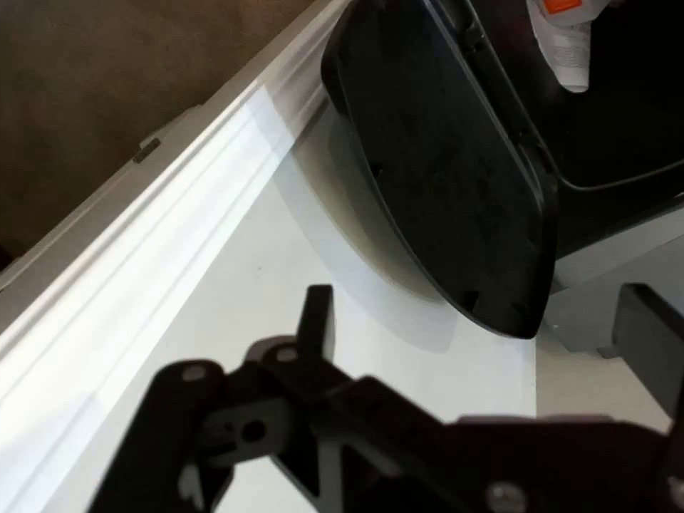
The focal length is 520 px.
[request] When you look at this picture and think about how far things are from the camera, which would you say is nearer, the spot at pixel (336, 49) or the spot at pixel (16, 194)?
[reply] The spot at pixel (336, 49).
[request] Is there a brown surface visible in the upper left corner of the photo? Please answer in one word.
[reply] Yes
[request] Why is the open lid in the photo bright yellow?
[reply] The open lid is black, not bright yellow.
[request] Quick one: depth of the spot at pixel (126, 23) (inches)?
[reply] 54.3 inches.
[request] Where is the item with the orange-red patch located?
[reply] It is in the open black container at the upper right.
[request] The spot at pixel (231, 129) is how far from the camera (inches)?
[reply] 17.6 inches.
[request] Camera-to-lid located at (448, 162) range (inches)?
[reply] 23.6 inches.
